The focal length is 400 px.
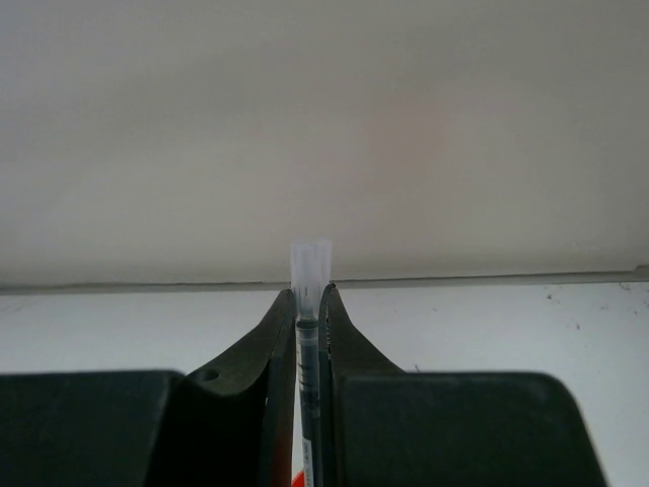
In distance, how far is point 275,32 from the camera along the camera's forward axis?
35.6 centimetres

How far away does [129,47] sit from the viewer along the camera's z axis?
0.38 meters

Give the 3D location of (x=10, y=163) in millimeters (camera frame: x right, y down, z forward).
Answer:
(-408, -107, 512)

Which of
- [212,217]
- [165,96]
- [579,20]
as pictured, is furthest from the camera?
[212,217]

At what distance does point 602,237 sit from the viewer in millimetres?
450

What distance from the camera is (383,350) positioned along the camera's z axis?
450 millimetres

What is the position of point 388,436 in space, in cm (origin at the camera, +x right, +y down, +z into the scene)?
(0.5, 1.5, 3.0)

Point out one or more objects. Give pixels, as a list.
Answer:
- thin dark pen (309, 355)

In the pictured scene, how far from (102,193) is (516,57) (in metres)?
0.50

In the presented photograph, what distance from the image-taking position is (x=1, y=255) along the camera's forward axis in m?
0.65

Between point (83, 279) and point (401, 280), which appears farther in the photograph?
point (83, 279)

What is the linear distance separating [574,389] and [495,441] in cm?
42.7

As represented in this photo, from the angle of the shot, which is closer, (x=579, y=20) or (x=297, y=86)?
(x=579, y=20)

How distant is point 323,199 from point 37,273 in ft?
1.76

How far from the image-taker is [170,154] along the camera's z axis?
463 mm

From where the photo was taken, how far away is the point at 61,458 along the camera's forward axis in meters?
0.03

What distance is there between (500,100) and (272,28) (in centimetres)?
21.7

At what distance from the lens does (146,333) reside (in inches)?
21.43
